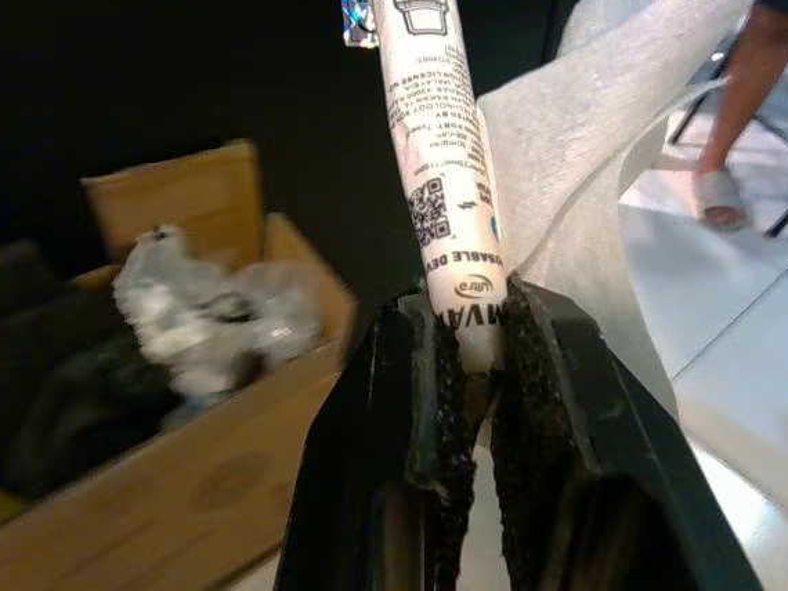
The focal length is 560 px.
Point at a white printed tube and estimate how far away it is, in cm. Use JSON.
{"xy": [440, 136], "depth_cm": 10.2}
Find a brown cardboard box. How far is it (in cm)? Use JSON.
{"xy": [191, 507], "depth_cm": 51.8}
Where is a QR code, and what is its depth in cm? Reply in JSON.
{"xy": [427, 200], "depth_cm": 9.8}
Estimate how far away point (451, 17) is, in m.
0.116
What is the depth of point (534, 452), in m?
0.067
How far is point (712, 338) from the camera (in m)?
1.031
